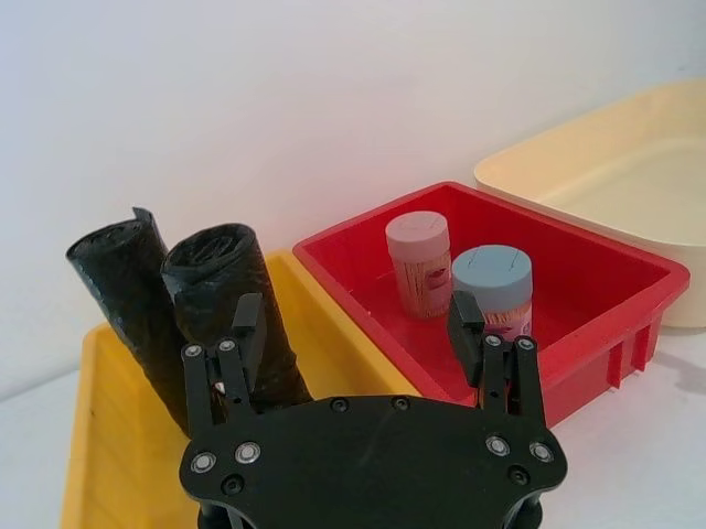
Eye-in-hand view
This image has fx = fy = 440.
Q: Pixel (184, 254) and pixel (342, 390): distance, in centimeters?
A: 16.8
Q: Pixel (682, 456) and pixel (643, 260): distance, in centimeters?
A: 11.2
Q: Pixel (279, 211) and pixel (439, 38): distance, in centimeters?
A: 24.8
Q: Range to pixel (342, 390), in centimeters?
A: 32.3
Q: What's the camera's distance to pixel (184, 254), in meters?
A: 0.206
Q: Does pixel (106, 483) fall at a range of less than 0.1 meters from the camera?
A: No
